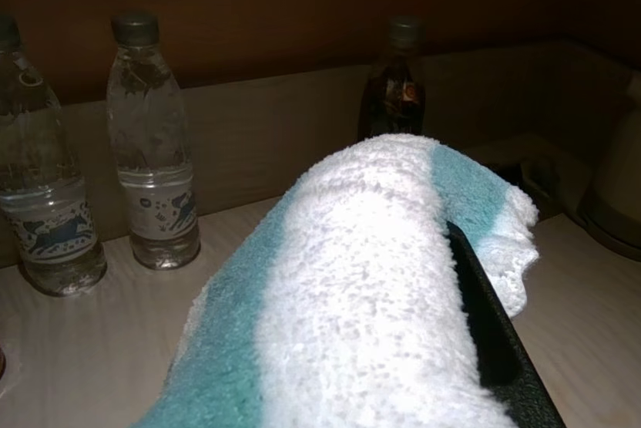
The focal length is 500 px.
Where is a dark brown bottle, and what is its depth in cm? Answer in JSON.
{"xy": [393, 99], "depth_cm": 46.3}
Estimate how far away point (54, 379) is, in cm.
39.1
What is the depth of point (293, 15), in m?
0.50
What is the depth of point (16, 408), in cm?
37.0
